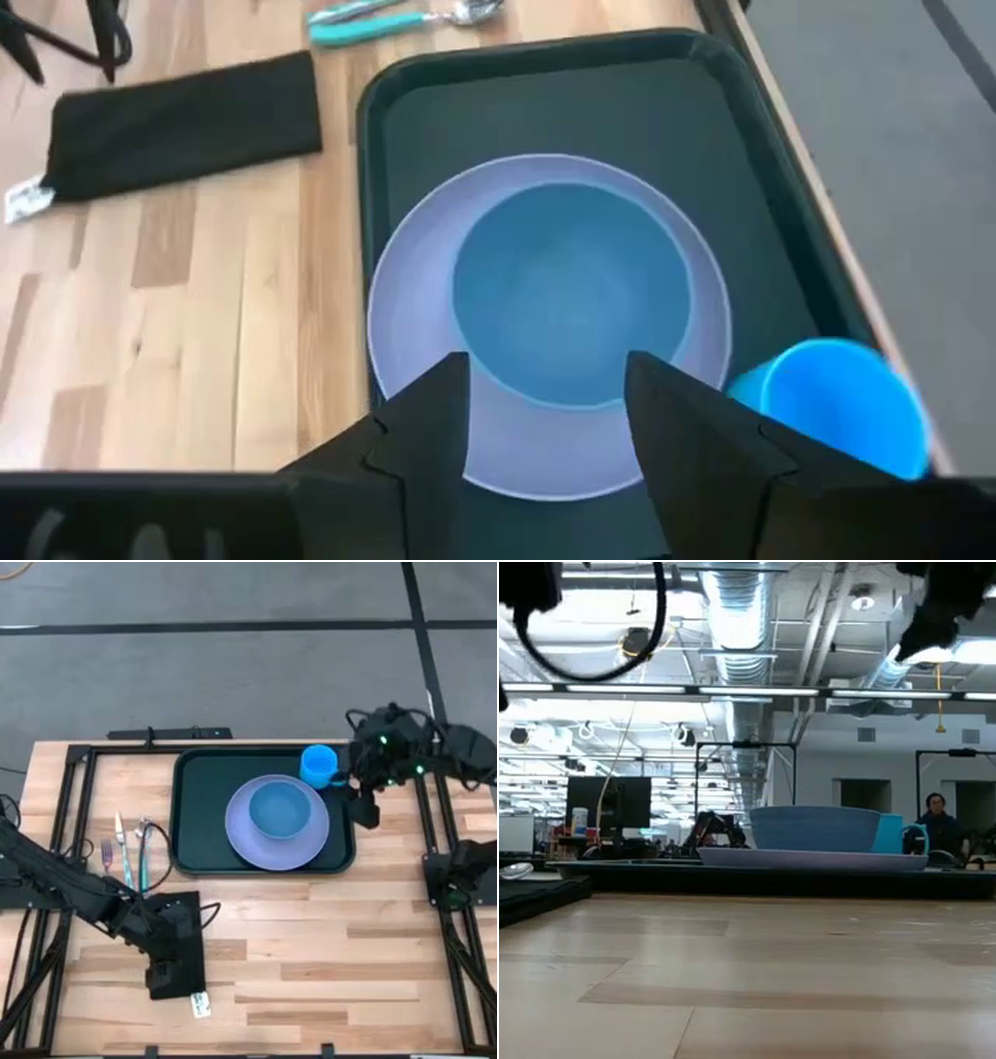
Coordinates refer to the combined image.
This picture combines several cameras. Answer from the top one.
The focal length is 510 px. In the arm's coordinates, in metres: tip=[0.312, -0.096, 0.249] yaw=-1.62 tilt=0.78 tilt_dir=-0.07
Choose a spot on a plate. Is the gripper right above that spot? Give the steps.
Plate: pixel (413, 313)
Where the gripper would land: (510, 462)
Offset right in the picture ≈ -0.072 m
Offset up in the picture ≈ 0.104 m
Picture right, in the arm's axes = (cos(yaw), sin(yaw)) = (cos(-1.62), sin(-1.62)) = (-0.049, -0.999)
Picture up, in the arm's axes = (-sin(yaw), cos(yaw)) = (0.999, -0.049)
Move = offset right × picture right + offset up × picture up = -0.072 × (-0.049, -0.999) + 0.104 × (0.999, -0.049) = (0.107, 0.067) m
New position = tip + move = (0.312, -0.096) + (0.107, 0.067) = (0.419, -0.029) m
Length of the move = √(0.107² + 0.067²) = 0.126 m
Lined up (within 0.02 m)? 0.126 ≥ 0.02, so no
